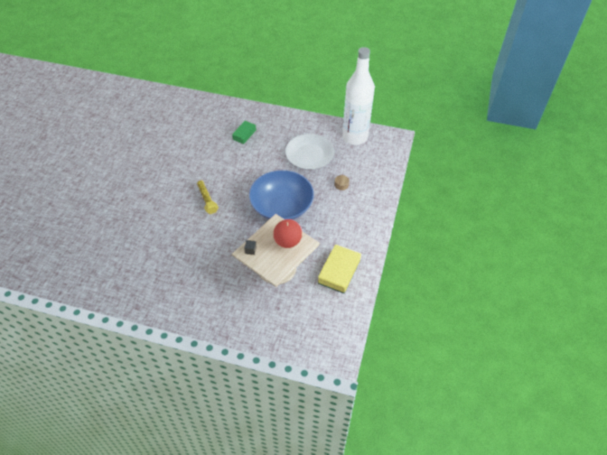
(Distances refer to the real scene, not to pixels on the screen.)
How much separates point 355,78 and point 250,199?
430mm

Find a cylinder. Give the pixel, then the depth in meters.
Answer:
(341, 182), 1.625 meters

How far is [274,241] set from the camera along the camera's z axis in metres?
1.421

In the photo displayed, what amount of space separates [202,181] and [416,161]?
1480 millimetres

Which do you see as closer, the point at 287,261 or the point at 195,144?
the point at 287,261

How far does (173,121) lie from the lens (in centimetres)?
180.4

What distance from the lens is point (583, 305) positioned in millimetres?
2361

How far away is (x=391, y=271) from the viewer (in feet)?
8.048

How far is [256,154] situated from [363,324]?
618 millimetres

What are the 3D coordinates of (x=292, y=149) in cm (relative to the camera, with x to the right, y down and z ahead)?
(-3.3, -22.8, 171.9)

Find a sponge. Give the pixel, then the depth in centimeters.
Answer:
[339, 269], 144.0 centimeters

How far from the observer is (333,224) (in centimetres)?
156.5

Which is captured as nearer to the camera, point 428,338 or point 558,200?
point 428,338

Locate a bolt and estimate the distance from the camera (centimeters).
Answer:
(209,202), 156.7 centimeters

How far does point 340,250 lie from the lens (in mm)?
1474

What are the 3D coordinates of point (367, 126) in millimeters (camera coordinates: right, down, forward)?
(184, -291, 1709)

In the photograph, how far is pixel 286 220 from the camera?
138.3 cm

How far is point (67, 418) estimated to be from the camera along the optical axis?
127.7 cm

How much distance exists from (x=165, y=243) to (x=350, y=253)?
47.8 cm

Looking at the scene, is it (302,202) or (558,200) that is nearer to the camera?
(302,202)

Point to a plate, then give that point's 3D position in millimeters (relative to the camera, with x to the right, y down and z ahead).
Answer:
[310,151], at (20, -223, 1724)
